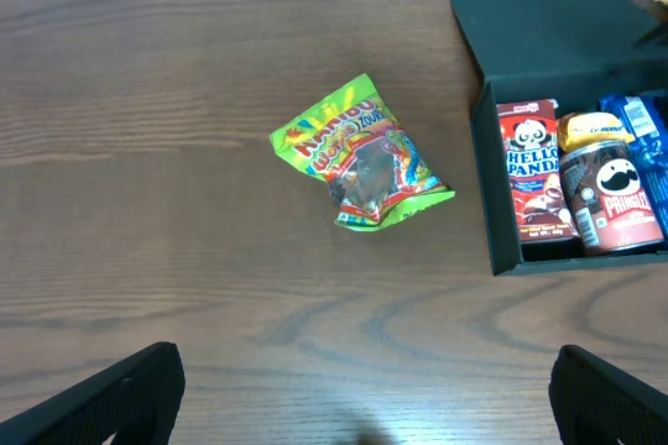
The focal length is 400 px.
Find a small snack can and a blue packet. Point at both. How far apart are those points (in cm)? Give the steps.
Small snack can: at (600, 179), depth ≈ 36.4 cm
Blue packet: at (661, 162), depth ≈ 38.2 cm
Gap across the image ≈ 7.2 cm
Depth gap = 38.2 − 36.4 = 1.8 cm
Total distance = √(gap across the image² + depth gap²) = √(7.2² + 1.8²) = 7.4 cm
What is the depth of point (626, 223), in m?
0.351
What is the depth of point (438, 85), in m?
0.472
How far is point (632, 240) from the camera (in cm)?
34.8
